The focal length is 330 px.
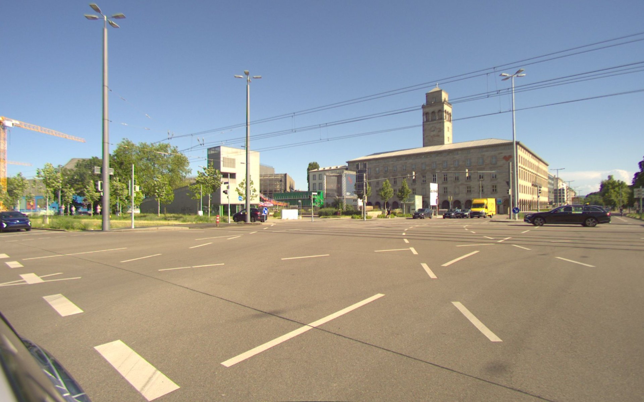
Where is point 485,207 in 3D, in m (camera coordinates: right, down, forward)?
(23.27, 1.03, 46.35)

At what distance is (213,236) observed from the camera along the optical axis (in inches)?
650

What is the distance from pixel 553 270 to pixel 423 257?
286cm

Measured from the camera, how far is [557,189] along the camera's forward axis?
224 ft

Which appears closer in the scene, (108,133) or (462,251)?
(462,251)

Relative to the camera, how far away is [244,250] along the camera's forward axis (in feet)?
35.8

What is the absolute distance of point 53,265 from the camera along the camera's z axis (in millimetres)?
8583

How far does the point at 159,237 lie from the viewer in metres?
16.3

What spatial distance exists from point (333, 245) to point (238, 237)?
5818mm

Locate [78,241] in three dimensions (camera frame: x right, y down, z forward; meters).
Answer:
(-11.17, 1.87, 15.70)

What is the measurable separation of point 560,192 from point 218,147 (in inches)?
2723

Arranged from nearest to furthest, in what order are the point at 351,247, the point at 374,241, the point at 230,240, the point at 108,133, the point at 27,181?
the point at 351,247 → the point at 374,241 → the point at 230,240 → the point at 108,133 → the point at 27,181

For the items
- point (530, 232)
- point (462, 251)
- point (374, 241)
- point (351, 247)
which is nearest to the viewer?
point (462, 251)

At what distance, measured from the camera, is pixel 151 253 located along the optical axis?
10384 millimetres

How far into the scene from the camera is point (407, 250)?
33.1 feet

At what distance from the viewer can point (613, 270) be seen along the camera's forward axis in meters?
6.72

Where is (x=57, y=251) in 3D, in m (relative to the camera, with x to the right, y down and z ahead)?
(-9.16, 1.78, 11.80)

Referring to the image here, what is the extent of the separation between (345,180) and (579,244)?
54.6 m

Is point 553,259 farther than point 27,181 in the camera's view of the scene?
No

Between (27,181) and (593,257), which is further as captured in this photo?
(27,181)

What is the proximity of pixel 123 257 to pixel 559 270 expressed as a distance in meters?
10.9

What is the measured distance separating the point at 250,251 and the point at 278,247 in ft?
4.18

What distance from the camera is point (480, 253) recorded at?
9.31 metres
